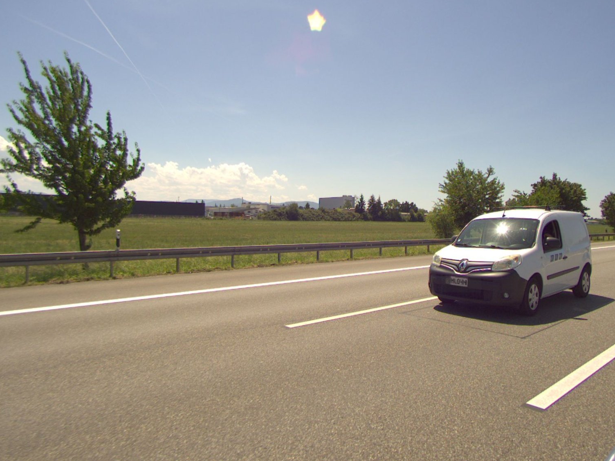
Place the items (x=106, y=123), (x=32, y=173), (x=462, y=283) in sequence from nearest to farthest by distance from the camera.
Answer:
(x=462, y=283) < (x=32, y=173) < (x=106, y=123)

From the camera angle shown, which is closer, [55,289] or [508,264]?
[508,264]

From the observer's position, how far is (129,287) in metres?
9.78

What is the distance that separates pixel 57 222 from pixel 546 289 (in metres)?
16.5

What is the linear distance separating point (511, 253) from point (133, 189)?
1549 centimetres

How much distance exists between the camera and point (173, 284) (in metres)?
10.2

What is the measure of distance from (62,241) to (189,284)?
36808mm

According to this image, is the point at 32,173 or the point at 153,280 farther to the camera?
the point at 32,173

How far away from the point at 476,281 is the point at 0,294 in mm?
9743

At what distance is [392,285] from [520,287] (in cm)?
361

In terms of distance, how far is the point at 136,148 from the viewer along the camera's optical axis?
17627 mm

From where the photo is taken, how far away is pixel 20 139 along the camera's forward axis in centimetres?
1574

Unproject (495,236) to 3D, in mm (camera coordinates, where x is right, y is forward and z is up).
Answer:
(4196, 8894, -140)

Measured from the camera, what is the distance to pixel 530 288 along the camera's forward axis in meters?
6.50

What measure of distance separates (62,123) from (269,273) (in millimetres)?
10190

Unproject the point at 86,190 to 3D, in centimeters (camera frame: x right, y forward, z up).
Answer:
(-843, 1583, 148)

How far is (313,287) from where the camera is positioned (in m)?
9.59

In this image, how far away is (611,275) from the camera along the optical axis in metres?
11.5

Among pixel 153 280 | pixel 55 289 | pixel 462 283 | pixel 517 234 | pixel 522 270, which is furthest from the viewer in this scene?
pixel 153 280

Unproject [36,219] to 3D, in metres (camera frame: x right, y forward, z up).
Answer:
(-10.22, 15.69, 0.39)

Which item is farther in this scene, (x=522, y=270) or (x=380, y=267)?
(x=380, y=267)

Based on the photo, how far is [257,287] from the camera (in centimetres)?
966

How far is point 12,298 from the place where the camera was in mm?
8396
